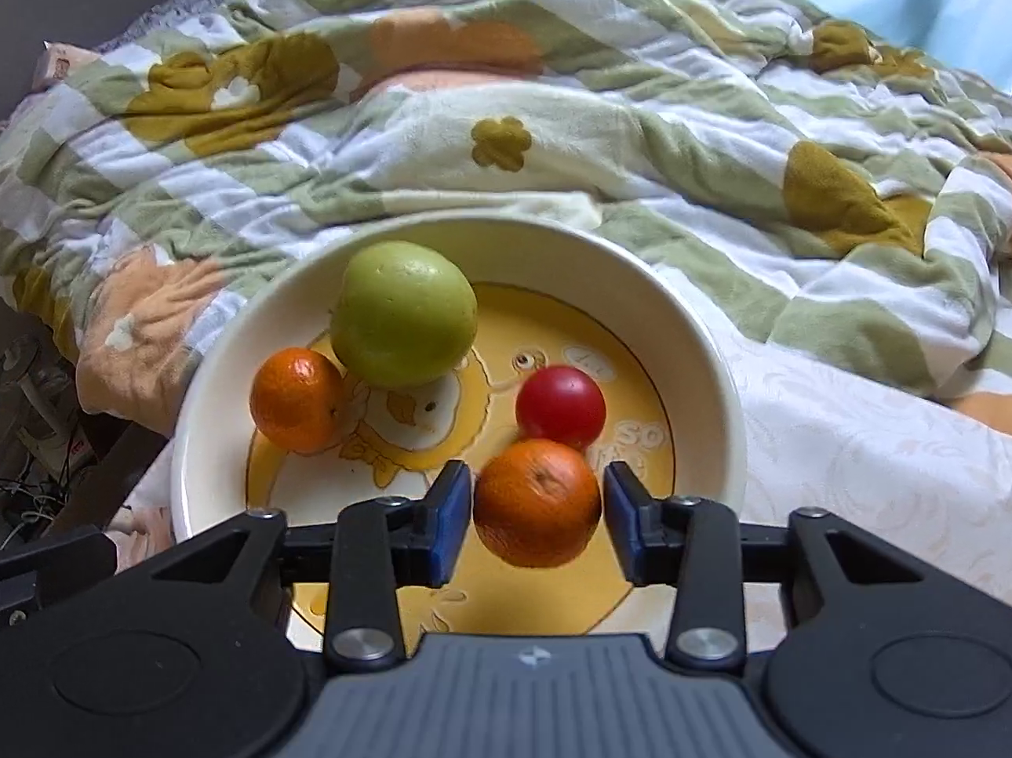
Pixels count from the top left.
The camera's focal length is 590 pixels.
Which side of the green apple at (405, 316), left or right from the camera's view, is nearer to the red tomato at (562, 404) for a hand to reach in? right
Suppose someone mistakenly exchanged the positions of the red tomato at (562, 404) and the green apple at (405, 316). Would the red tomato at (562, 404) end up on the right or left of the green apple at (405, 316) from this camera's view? left
